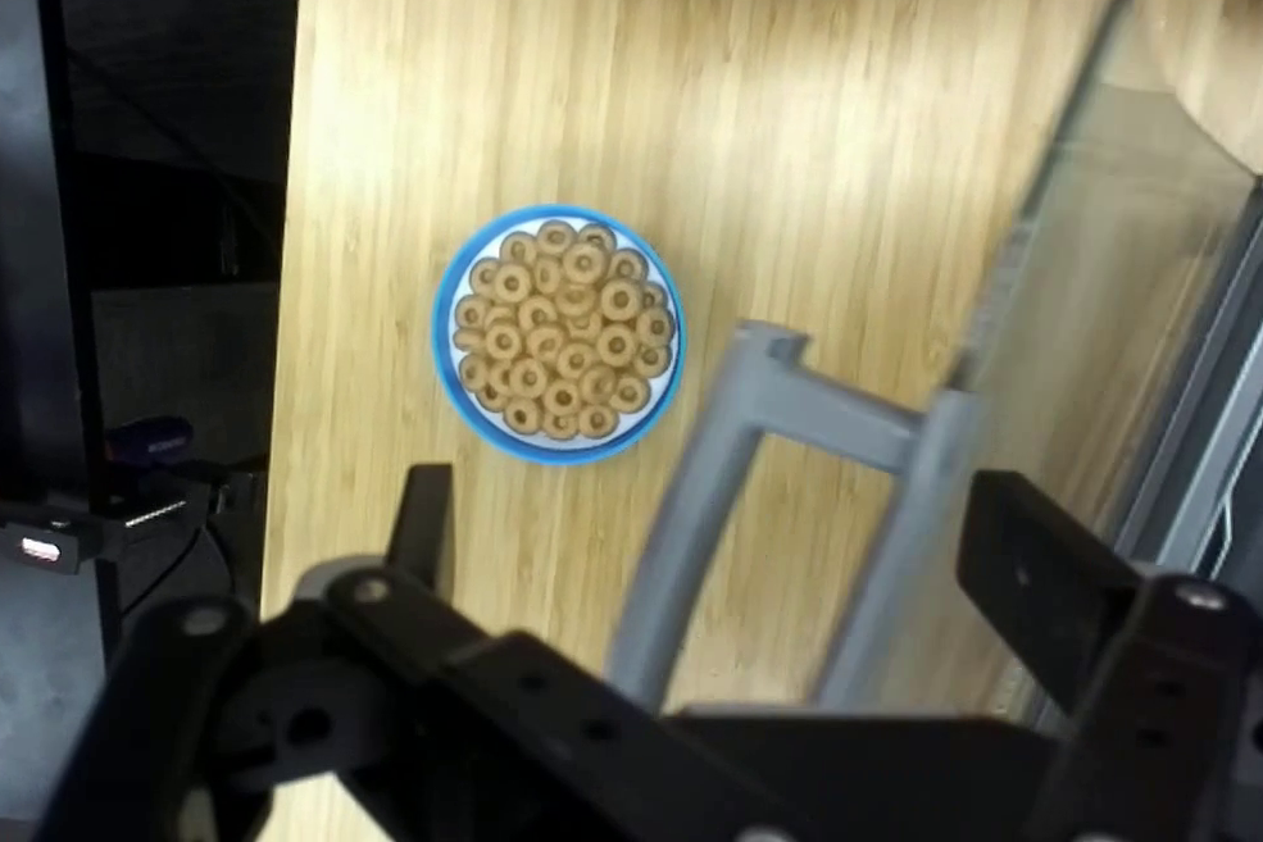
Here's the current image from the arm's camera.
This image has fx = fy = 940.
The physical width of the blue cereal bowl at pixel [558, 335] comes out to 3.9in.
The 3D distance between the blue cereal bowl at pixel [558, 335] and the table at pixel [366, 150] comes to 5.1in.
